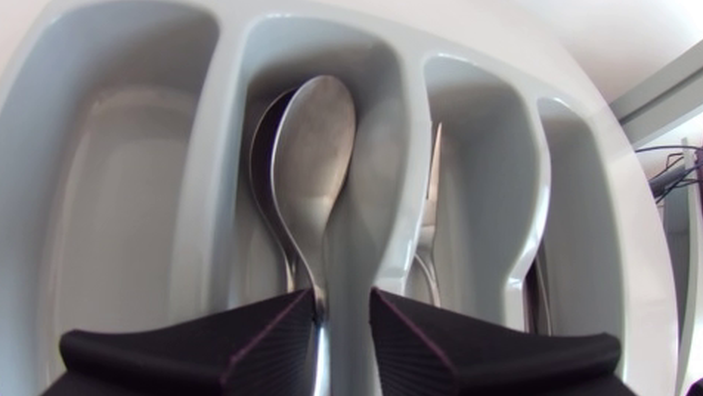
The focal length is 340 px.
Query: does the point at (461,305) sit closer to the lens than the point at (322,345) does
Return JSON.
Result: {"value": false}
Query: does the point at (495,74) sit closer to the lens than the point at (285,30) does
Return JSON.
Result: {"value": false}
Query: is the camera less than 0.057 meters away from the point at (430,79)
Return JSON.
Result: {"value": false}
